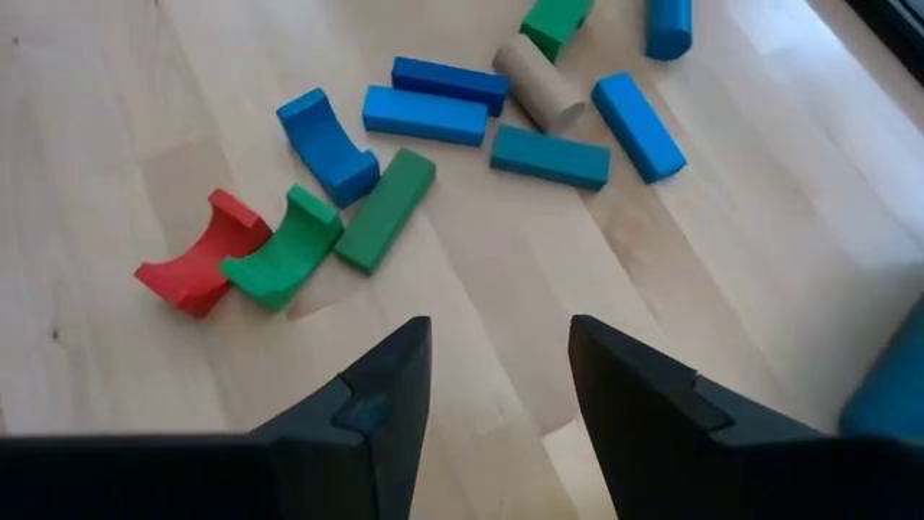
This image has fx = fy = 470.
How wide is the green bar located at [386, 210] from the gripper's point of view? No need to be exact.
It's about 3 cm across.
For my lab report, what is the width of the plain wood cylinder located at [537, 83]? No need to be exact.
I'd estimate 3 cm.
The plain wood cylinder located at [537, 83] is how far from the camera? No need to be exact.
Looks like 29 cm.
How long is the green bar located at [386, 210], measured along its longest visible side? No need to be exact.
I make the green bar located at [386, 210] about 8 cm.
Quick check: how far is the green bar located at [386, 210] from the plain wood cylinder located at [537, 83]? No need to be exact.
12 cm
